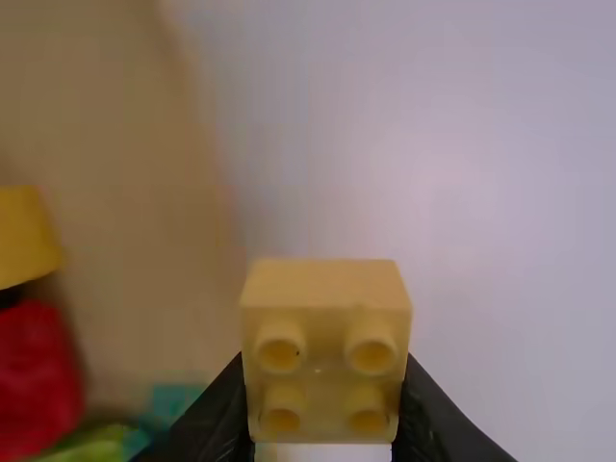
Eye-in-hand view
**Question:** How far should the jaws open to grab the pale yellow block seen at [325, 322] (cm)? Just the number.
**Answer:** 3.3

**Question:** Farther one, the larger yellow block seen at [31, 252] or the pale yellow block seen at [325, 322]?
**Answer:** larger yellow block

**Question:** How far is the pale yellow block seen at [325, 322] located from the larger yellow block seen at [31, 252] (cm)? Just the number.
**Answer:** 12.0

